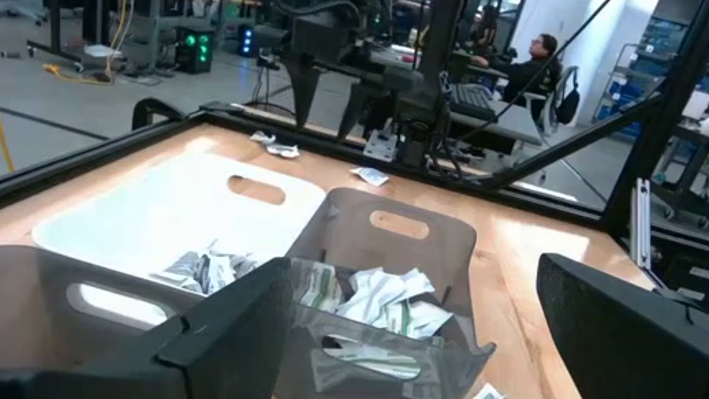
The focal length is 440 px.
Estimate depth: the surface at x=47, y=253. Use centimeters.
23.9 centimeters.
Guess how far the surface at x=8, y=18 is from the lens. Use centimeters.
475.0 centimeters.
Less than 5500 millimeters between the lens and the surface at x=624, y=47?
Yes.
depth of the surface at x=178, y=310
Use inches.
9.3 inches.
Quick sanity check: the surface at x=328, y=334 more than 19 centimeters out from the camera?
Yes.
